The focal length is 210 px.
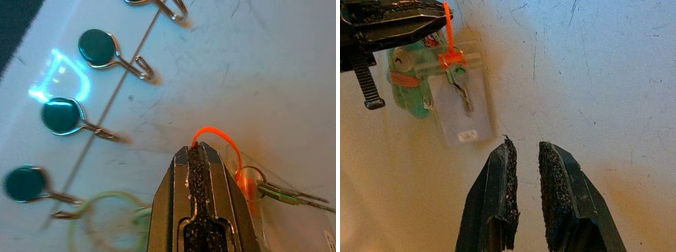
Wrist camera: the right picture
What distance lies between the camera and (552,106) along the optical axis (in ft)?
0.694

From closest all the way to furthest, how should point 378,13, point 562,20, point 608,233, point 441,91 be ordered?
point 608,233, point 378,13, point 562,20, point 441,91

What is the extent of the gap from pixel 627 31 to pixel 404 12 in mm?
162

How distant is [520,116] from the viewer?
23.1 cm

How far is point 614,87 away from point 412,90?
0.193 metres

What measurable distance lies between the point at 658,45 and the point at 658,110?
0.049m

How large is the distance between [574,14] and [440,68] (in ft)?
0.429

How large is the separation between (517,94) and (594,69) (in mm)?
78

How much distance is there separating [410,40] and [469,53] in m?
0.070

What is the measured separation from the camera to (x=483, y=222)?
2.64 inches

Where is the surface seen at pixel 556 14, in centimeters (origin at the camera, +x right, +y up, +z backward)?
(4.2, 9.3, -17.9)

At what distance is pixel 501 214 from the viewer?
0.068 m

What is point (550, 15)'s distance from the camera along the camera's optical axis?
182 millimetres

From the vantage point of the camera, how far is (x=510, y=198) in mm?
75

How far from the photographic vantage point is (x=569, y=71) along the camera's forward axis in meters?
0.192

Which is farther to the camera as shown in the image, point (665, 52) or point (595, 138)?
point (595, 138)

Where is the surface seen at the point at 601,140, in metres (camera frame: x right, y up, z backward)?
(0.087, -0.016, -0.197)

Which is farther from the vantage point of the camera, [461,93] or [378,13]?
[461,93]

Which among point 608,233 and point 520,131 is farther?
point 520,131

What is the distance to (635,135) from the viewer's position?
0.182m

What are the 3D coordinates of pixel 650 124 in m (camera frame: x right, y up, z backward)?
(0.117, -0.001, -0.174)

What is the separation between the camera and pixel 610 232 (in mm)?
64

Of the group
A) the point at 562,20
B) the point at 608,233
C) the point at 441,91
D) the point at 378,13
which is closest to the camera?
the point at 608,233
